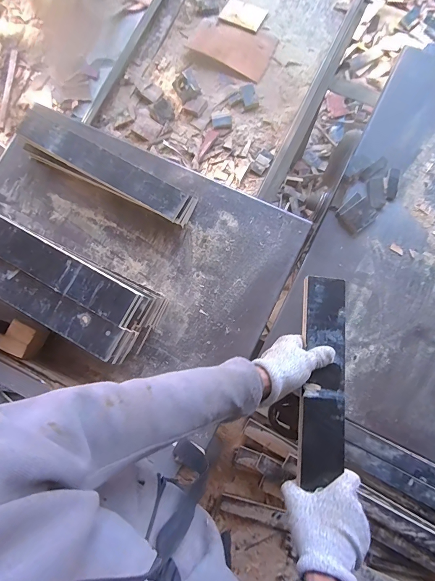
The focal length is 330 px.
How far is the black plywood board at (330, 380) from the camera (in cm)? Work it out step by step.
Opposite edges: (322, 276), (321, 487)
Physical size ≈ 32.4 cm
Size in pixels = √((322 - 321)² + (487 - 276)²) = 211 px
Depth = focal length · physical size / size in pixels = 330 · 32.4 / 211 = 50.7 cm
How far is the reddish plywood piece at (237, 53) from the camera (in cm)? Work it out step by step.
Opposite edges: (196, 28), (268, 65)
Physical size ≈ 21.2 cm
Size in pixels = √((268 - 196)² + (65 - 28)²) = 81 px
Depth = focal length · physical size / size in pixels = 330 · 21.2 / 81 = 86.4 cm
